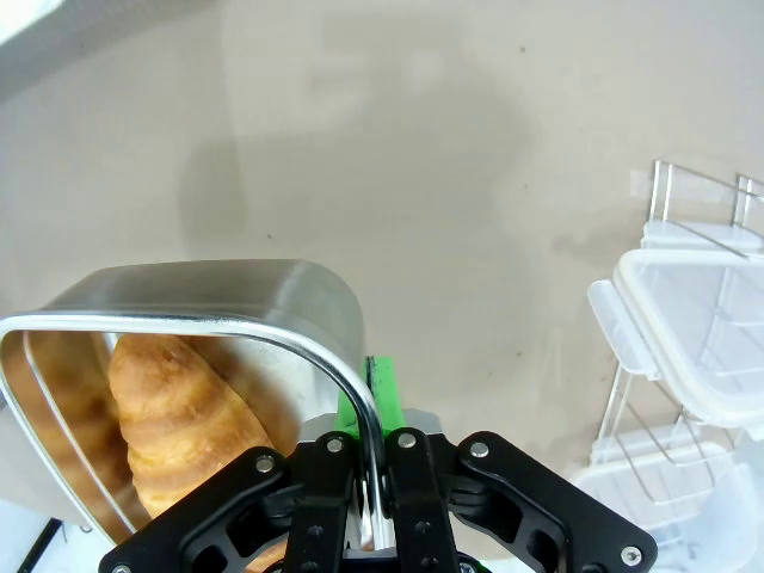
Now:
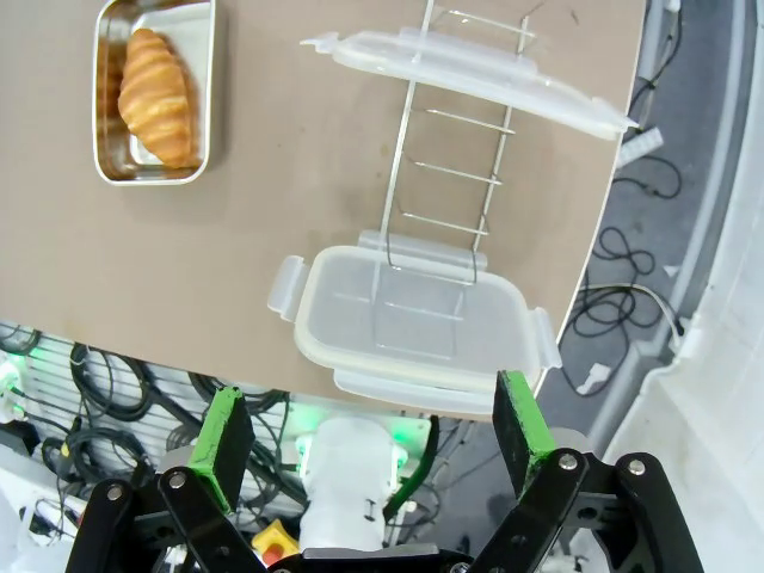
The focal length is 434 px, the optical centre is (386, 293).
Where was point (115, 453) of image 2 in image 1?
out of view
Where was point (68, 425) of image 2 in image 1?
out of view
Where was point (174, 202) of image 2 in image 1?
hidden
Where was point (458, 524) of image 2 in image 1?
hidden
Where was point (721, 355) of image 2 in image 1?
out of view
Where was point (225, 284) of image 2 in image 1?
hidden
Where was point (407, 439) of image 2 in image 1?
hidden
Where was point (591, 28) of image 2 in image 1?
out of view
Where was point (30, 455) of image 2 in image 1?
out of view
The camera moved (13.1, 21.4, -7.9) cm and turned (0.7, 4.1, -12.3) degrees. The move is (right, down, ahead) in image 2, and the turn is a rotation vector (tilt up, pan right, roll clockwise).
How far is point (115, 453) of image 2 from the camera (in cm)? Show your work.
In image 1: out of view, so can't triangulate
Estimated depth ~ 68.0 cm
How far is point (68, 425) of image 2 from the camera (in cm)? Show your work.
In image 1: out of view, so can't triangulate
Estimated depth ~ 67.4 cm
